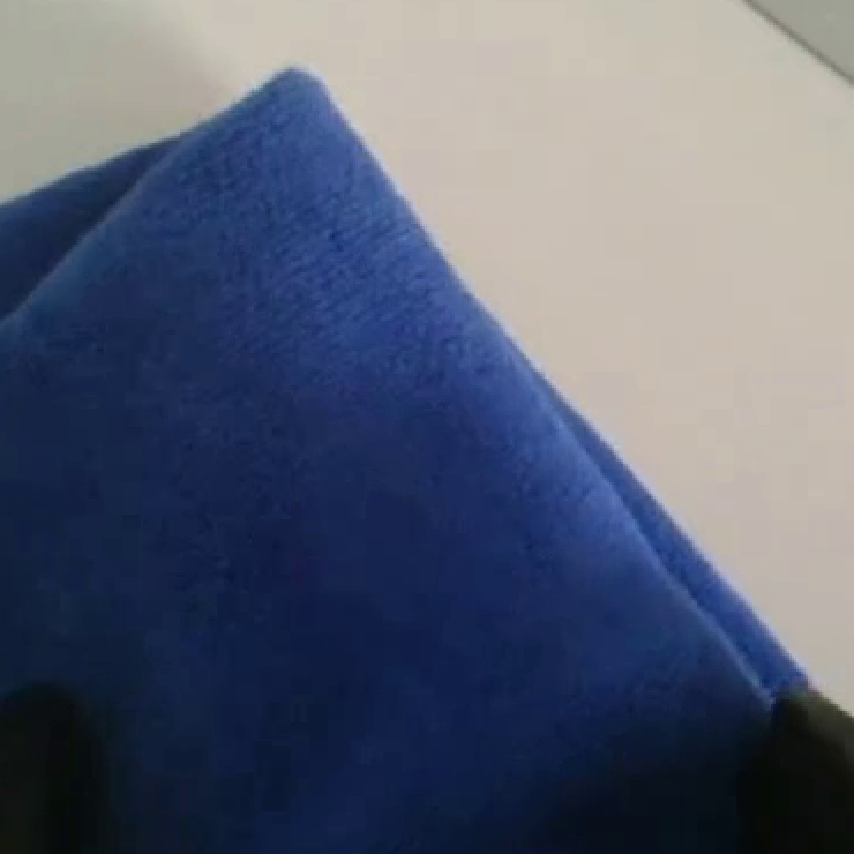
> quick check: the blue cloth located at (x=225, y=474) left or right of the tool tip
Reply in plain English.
The lateral correction needed for the blue cloth located at (x=225, y=474) is to the left.
